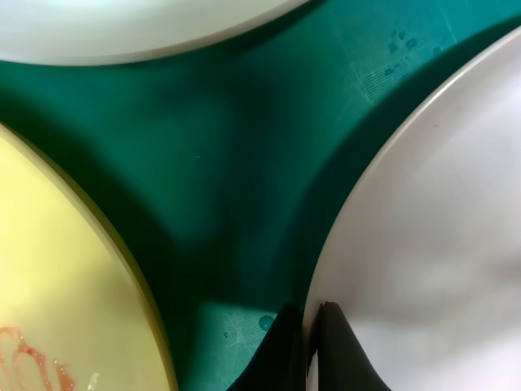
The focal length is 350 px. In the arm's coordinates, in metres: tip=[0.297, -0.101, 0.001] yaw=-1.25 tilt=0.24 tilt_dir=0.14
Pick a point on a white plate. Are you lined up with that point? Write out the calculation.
White plate: at (37, 32)
Spot straight below the gripper: (305, 306)
Offset right in the image ≈ -0.060 m
Offset up in the image ≈ 0.072 m
Image right, in the arm's axes = (cos(yaw), sin(yaw)) = (cos(-1.25), sin(-1.25)) = (0.315, -0.949)
Image up, in the arm's axes = (-sin(yaw), cos(yaw)) = (0.949, 0.315)
Move = offset right · image right + offset up · image up = -0.060 · (0.315, -0.949) + 0.072 · (0.949, 0.315) = (0.049, 0.080) m
Target = tip + move = (0.297, -0.101) + (0.049, 0.080) = (0.346, -0.021) m
Length of the move = √(0.049² + 0.080²) = 0.094 m
Lined up (within 0.02 m)? 0.094 ≥ 0.02, so no
